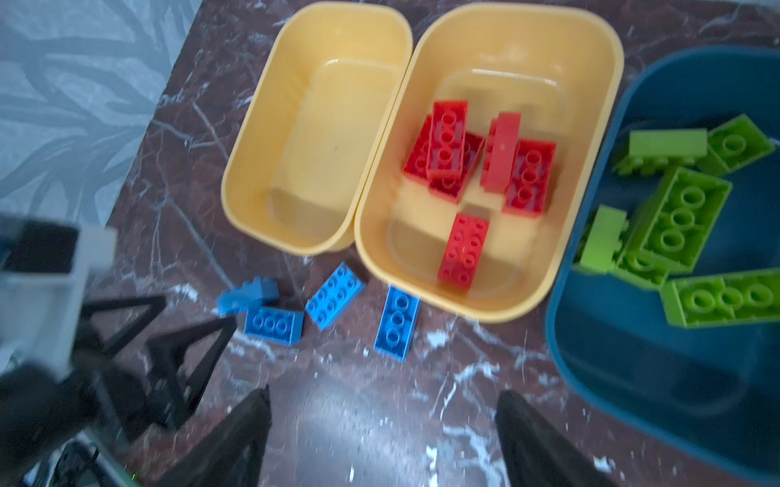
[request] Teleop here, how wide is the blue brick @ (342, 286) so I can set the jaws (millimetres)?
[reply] 34 mm
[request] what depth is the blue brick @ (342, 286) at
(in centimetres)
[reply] 29.2 cm
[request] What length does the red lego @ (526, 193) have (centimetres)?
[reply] 6.6 cm
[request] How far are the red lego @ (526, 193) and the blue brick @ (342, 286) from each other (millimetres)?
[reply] 198 mm
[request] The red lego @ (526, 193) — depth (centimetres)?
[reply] 25.0 cm
